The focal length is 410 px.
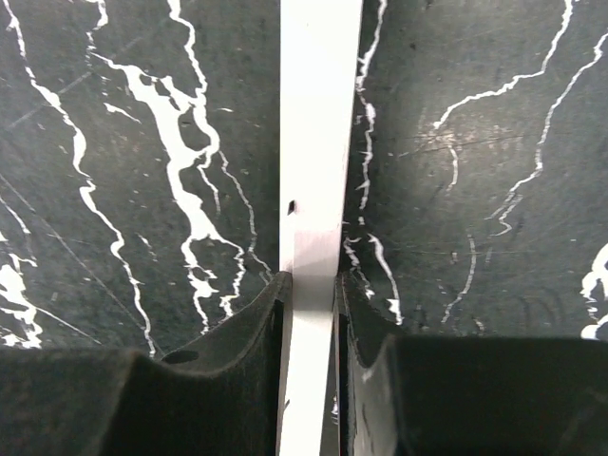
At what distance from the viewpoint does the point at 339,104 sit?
11.3 centimetres

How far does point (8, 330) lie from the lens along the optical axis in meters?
0.203

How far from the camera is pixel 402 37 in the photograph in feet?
0.368

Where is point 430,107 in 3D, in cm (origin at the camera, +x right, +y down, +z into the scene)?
(3.8, -3.6, 12.0)

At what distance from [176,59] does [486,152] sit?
98 millimetres

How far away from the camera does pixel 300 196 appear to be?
12.7 centimetres

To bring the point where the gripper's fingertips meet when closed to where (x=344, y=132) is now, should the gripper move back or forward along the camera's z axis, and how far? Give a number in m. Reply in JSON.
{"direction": "back", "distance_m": 0.032}

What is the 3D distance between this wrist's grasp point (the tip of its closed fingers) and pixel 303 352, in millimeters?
30

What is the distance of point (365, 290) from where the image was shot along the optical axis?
0.521 ft

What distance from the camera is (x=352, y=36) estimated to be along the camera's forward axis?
0.105 metres

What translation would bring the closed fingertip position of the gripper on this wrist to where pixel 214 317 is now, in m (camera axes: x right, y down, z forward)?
(-0.042, 0.019, 0.029)

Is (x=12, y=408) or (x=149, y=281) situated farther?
(x=149, y=281)

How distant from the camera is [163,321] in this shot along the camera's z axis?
0.184 meters

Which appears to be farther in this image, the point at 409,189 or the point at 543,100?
the point at 409,189

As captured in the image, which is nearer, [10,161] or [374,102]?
[374,102]

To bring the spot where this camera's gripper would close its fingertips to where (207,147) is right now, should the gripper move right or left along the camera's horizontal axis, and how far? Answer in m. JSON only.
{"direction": "left", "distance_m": 0.035}

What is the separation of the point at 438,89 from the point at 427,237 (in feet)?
0.167

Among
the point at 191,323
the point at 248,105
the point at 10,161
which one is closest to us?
the point at 248,105

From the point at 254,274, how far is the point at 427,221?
0.069 m

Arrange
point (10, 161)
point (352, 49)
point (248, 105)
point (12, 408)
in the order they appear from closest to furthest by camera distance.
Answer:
point (12, 408) < point (352, 49) < point (248, 105) < point (10, 161)

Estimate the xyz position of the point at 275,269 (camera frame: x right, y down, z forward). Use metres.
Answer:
(-0.011, 0.016, 0.160)

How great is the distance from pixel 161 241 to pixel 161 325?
0.151 ft

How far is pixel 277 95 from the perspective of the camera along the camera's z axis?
4.95 inches

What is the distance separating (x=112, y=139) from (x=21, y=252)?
7.2 centimetres

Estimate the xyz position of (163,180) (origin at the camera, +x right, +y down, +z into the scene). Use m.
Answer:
(-0.049, -0.016, 0.148)

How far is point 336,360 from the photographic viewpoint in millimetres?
133

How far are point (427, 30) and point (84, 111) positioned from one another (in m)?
0.110
